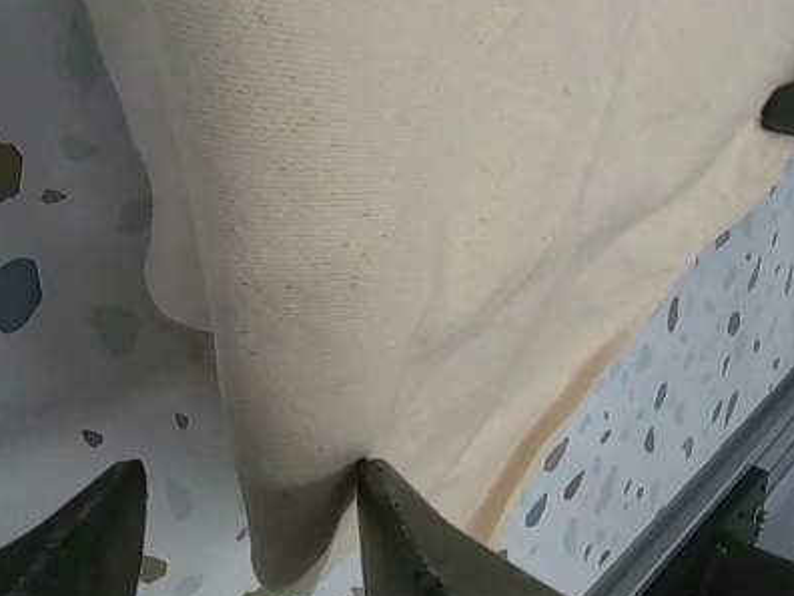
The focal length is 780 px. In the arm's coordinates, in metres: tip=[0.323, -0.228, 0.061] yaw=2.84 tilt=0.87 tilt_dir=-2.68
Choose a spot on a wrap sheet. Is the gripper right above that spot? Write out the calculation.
Wrap sheet: pixel (440, 93)
Where the gripper would land: (252, 468)
Gap right in the picture ≈ 0.023 m
Gap up in the picture ≈ 0.068 m
Picture right, in the arm's axes = (cos(yaw), sin(yaw)) = (cos(2.84), sin(2.84)) = (-0.955, 0.297)
Picture up, in the arm's axes = (-sin(yaw), cos(yaw)) = (-0.297, -0.955)
Move = gap right * picture right + gap up * picture up = 0.023 * (-0.955, 0.297) + 0.068 * (-0.297, -0.955) = (-0.042, -0.058) m
New position = tip + move = (0.323, -0.228) + (-0.042, -0.058) = (0.281, -0.286) m
Distance to move = sqrt((-0.042)^2 + (-0.058)^2) = 0.072 m
Lined up (within 0.02 m)? 0.072 >= 0.02, so no
